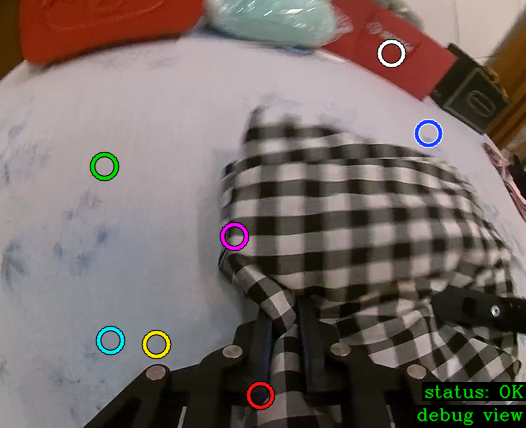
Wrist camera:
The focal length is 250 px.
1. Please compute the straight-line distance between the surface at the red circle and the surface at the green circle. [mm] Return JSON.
{"estimate_mm": 200}
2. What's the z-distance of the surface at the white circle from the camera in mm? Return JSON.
{"estimate_mm": 425}
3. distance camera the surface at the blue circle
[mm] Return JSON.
{"estimate_mm": 378}
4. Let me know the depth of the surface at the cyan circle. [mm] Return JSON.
{"estimate_mm": 113}
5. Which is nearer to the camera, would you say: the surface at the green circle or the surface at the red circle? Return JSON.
{"estimate": "surface at the red circle"}
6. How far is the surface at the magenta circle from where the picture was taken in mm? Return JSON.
{"estimate_mm": 130}
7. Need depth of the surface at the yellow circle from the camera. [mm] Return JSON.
{"estimate_mm": 120}
